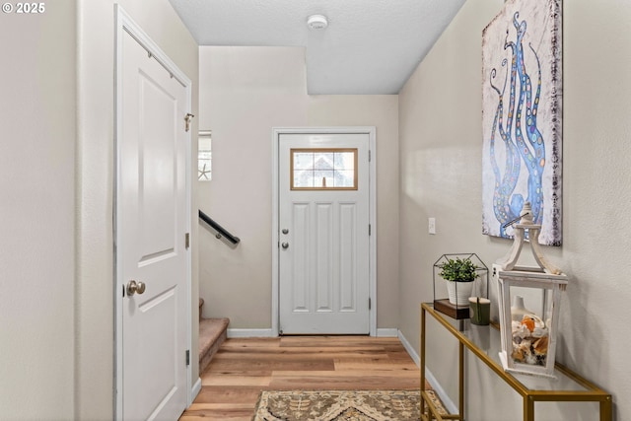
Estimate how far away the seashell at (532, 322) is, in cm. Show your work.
Opposite edges: (524, 315), (541, 328)
Actual size ≈ 6.7 cm
Size in the image = sqrt((541 - 524)^2 + (328 - 315)^2) = 21 px
Focal length ≈ 400 px
Depth = focal length * actual size / size in the image = 400 * 6.7 / 21 = 127.6 cm
